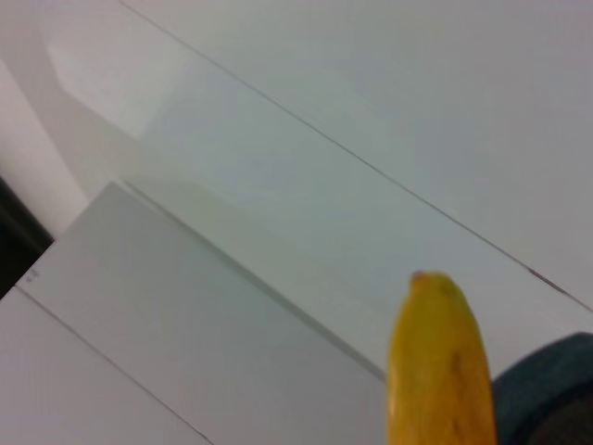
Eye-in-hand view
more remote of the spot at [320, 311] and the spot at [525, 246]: The spot at [320, 311].
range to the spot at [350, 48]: 0.481m.
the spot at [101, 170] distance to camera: 1.242m.
